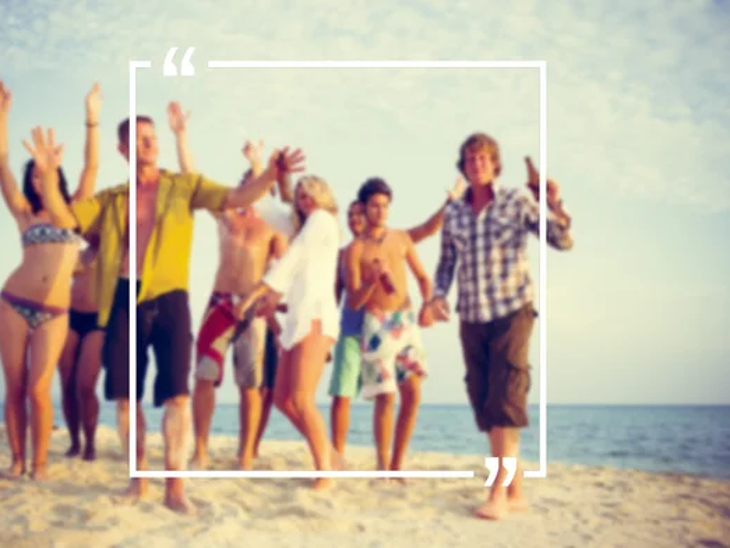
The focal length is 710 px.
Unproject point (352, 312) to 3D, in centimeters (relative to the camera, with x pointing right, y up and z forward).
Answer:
(-8, -25, 471)

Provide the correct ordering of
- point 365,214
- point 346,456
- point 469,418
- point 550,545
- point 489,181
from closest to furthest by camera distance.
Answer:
1. point 550,545
2. point 489,181
3. point 365,214
4. point 346,456
5. point 469,418

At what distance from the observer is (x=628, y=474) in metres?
5.67

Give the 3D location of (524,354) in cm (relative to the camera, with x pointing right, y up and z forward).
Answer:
(85, -43, 383)

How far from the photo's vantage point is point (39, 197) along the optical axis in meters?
4.44

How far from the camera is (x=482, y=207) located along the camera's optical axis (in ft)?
13.2

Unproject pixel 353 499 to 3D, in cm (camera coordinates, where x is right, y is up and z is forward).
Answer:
(-6, -129, 407)

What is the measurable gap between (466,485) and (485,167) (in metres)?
2.08

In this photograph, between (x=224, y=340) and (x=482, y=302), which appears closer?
(x=482, y=302)

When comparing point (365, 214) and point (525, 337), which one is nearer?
point (525, 337)

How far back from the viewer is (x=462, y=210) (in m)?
4.07

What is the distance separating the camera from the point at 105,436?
6.92 meters

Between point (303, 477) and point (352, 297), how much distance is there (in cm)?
120

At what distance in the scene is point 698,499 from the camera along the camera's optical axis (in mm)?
4563

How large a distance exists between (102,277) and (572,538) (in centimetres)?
281

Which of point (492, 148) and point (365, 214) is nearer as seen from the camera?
point (492, 148)

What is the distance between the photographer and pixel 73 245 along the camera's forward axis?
14.5 ft

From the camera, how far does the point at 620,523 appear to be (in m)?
3.83

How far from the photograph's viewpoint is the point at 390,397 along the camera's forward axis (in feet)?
15.0

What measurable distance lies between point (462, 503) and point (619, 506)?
37.1 inches

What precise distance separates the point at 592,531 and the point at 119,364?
103 inches

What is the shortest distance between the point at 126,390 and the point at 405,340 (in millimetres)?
1758

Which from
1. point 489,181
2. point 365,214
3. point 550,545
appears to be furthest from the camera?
point 365,214
